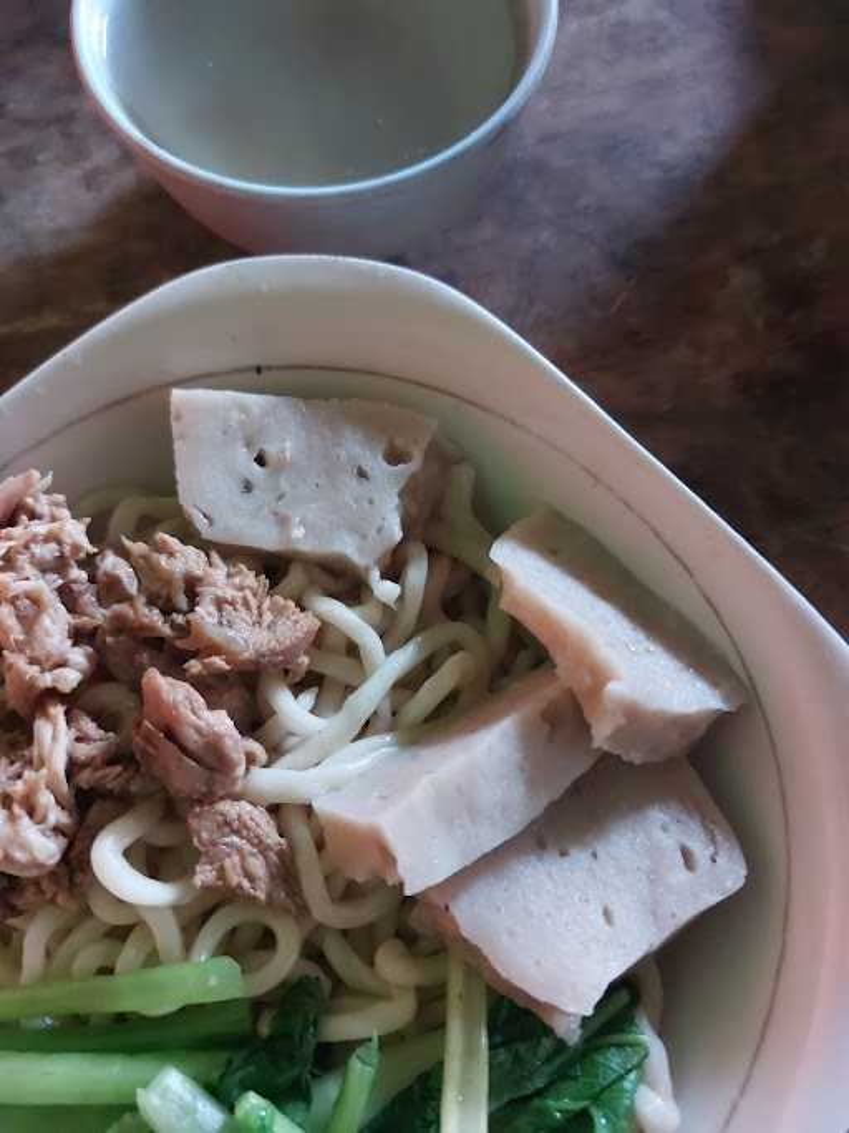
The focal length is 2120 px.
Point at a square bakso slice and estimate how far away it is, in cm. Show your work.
Location: (592, 886)
Edge pixels: (470, 956), (715, 810)
Span in the image = sqrt((715 - 470)**2 + (956 - 810)**2) = 285 px
Physical span ~ 4.4 cm
Distance from the camera = focal length * physical span / span in the image = 2120 * 4.4 / 285 = 32.7 cm
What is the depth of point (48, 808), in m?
0.324
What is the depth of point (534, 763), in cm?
32.4
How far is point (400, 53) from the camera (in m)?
0.384
